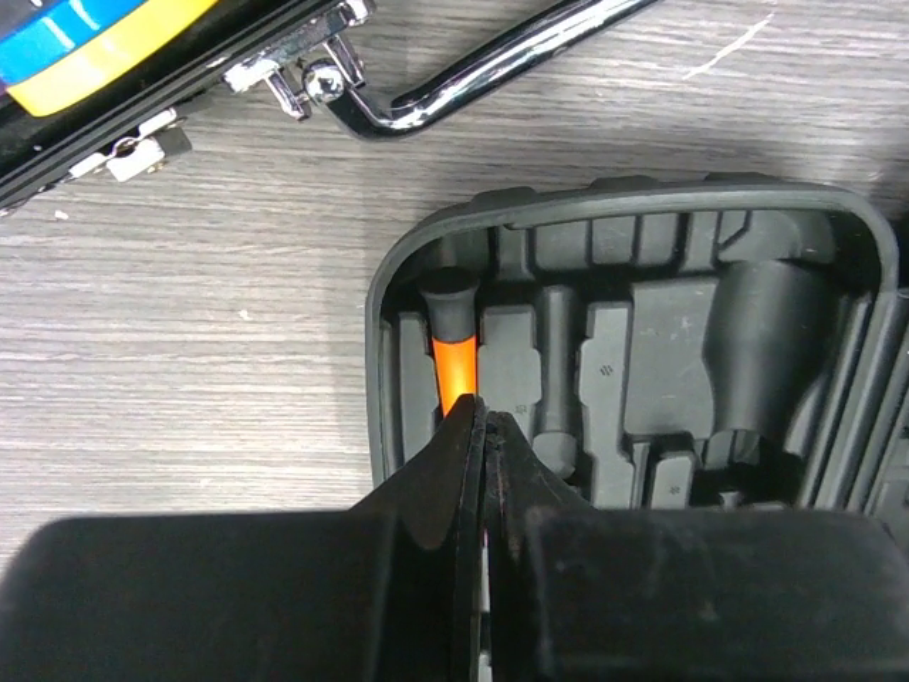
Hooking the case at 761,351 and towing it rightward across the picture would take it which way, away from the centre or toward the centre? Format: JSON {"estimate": "away from the centre"}
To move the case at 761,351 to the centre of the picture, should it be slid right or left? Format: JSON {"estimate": "left"}
